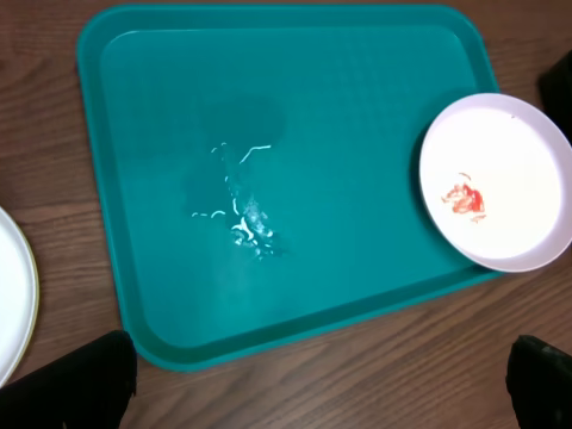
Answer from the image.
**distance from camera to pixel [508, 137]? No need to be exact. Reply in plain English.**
402 mm from the camera.

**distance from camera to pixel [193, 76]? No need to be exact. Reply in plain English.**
351 mm from the camera.

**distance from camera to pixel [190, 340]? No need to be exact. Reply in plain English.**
306 mm from the camera.

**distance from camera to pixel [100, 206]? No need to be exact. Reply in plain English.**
315 mm from the camera.

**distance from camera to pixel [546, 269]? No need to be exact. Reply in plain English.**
398 mm from the camera.

